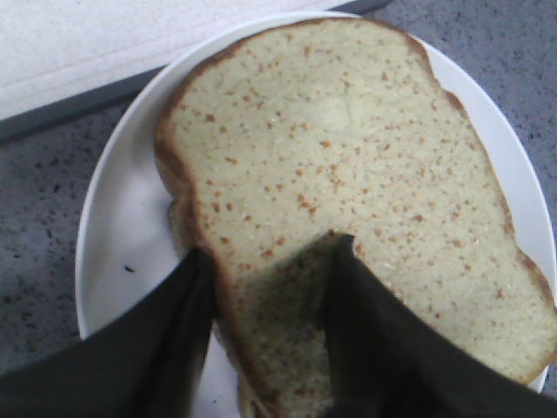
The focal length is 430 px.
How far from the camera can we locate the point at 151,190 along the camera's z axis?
0.140 meters

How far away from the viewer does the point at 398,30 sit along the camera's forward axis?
0.141 metres

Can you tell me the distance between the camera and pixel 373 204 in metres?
0.131

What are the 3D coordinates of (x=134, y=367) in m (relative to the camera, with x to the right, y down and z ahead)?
(-0.022, 0.027, 0.064)

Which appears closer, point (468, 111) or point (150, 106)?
point (150, 106)

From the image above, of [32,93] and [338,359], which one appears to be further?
[32,93]

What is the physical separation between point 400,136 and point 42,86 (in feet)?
0.374

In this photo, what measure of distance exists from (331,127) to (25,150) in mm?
97

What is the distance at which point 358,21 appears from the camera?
0.137 m

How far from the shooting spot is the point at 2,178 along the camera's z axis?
133mm

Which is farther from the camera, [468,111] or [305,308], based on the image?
[468,111]

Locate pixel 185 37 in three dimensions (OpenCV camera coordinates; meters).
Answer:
(-0.033, -0.055, 0.154)

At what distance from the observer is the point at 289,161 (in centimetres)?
12.5

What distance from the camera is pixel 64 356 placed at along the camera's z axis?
0.066 meters

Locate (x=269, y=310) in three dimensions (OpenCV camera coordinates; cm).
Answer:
(-0.3, 3.4, 12.1)

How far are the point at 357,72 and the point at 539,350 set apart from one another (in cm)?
11.1

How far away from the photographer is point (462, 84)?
176 millimetres

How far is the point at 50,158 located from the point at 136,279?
48 millimetres

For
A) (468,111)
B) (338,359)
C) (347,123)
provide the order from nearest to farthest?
(338,359), (347,123), (468,111)

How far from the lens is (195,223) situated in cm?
12.0

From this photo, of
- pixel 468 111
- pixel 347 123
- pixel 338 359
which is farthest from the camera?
pixel 468 111

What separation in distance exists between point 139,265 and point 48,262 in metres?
0.027

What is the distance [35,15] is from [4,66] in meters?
0.020
